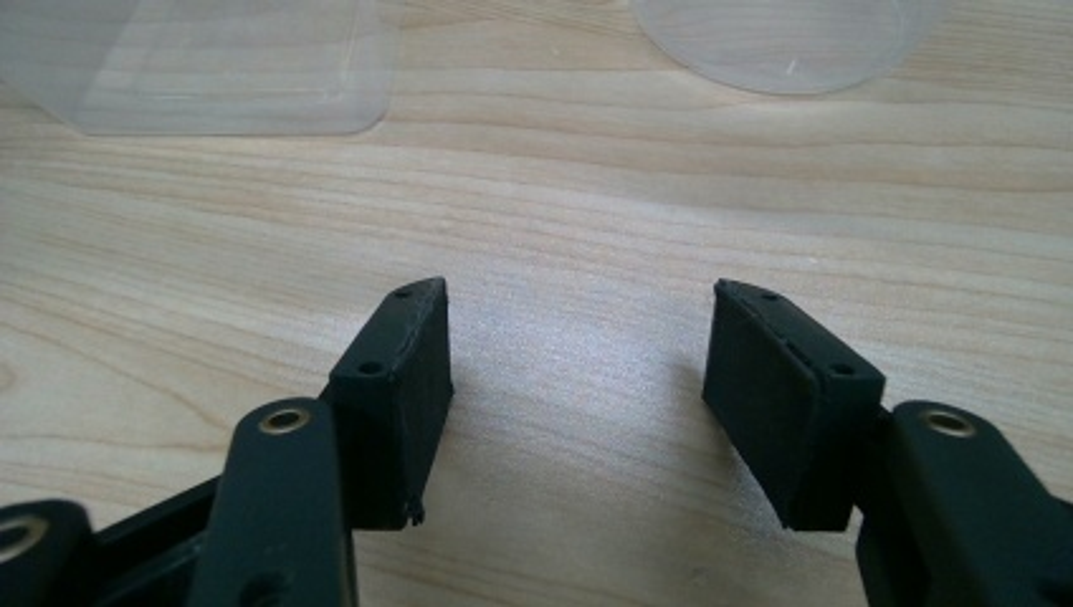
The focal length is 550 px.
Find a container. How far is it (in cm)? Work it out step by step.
Position in the image: (765, 44)
Edges: (661, 46), (914, 46)
Size in pixels = 914 − 661 = 253 px
True size ≈ 7.5 cm
Distance = focal length × true size ÷ size in pixels = 550 × 7.5 ÷ 253 = 16.3 cm
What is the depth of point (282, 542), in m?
0.047
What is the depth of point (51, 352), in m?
0.112
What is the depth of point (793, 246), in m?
0.126
